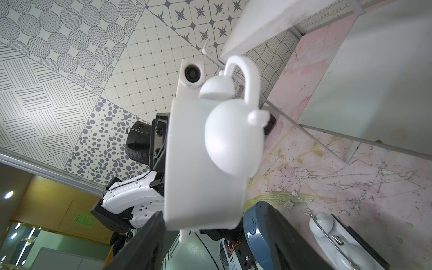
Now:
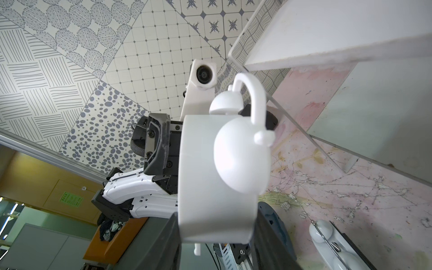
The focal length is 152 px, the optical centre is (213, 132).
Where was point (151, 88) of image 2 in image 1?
[148, 100]
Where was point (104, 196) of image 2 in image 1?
[103, 205]
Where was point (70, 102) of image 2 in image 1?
[73, 120]
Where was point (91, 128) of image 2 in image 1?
[93, 144]
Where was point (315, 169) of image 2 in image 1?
[316, 163]
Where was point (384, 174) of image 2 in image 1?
[387, 159]
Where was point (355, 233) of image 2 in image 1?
[362, 226]
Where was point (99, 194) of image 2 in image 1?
[98, 204]
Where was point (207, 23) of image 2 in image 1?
[197, 33]
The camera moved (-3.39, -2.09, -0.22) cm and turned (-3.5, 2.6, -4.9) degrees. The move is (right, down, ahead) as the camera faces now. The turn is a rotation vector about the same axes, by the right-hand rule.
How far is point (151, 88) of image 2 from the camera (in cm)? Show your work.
In image 1: (148, 100)
Lens distortion: small
Corrected for the turn = (148, 100) rotated by (3.5, -2.6, 4.9) degrees = (142, 83)
Disparity in x = 142 - 151 = -9 px, too small to triangulate
Depth ≈ 59.7 cm
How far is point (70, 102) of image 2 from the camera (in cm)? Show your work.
In image 1: (73, 120)
Lens distortion: small
Corrected for the turn = (73, 120) rotated by (3.5, -2.6, 4.9) degrees = (60, 97)
Disparity in x = 60 - 70 = -10 px
Pixels from centre = 60 - 213 = -153 px
Depth = (focal length · move right - pixels from centre · move ahead) / disparity = (152 · (-3.39) - (-153) · (-0.22)) / (-10) = (-515.28 - 33.66) / (-10) = -548.94 / (-10) = 54.9 cm
